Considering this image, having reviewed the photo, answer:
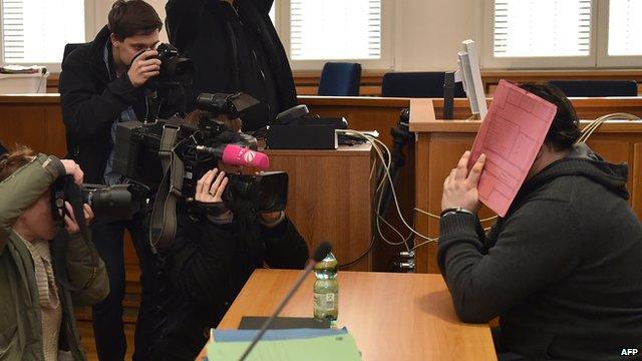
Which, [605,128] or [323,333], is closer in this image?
[323,333]

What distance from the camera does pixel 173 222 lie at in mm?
2201

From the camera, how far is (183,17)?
3.04 meters

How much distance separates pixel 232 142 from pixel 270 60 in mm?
1116

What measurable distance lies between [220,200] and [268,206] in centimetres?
14

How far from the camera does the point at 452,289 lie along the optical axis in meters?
1.90

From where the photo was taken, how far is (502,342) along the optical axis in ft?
6.70

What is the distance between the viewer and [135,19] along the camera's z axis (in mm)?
2852

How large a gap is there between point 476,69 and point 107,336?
1518 millimetres

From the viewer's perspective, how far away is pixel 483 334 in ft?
5.92

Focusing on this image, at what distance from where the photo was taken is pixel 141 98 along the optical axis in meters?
2.88

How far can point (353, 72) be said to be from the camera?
217 inches

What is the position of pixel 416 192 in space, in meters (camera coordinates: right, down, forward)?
(0.29, 0.03, 2.56)

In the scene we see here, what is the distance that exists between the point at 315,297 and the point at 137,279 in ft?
7.19

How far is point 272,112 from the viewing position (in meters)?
3.20

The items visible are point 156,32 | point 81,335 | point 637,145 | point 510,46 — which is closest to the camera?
point 637,145

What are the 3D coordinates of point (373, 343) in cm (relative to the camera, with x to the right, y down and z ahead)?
(11, 33, 173)

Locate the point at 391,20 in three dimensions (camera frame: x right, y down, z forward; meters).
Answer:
(0.55, -1.25, 6.72)

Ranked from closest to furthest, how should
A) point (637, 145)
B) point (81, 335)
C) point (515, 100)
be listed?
point (515, 100) → point (637, 145) → point (81, 335)

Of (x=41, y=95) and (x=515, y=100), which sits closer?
(x=515, y=100)

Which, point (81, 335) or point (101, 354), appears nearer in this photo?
point (101, 354)

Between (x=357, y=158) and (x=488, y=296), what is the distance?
89 cm

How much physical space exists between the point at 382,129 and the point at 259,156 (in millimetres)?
1992
